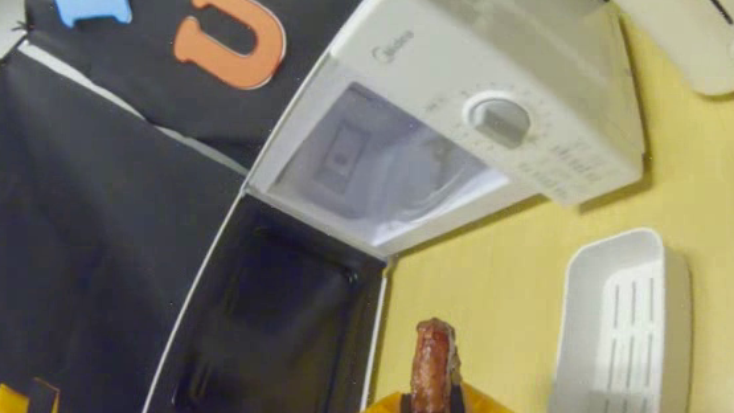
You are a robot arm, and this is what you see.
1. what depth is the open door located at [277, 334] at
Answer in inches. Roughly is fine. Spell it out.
Eighteen inches.
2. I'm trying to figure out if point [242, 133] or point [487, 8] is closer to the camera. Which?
Point [487, 8].
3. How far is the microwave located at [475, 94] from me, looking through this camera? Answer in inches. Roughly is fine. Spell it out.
Ten inches.
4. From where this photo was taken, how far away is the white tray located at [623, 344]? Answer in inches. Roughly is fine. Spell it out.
Eight inches.
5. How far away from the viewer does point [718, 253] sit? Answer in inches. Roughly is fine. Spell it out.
Eight inches.
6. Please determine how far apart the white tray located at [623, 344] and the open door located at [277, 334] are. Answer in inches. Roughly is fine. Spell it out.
Fourteen inches.
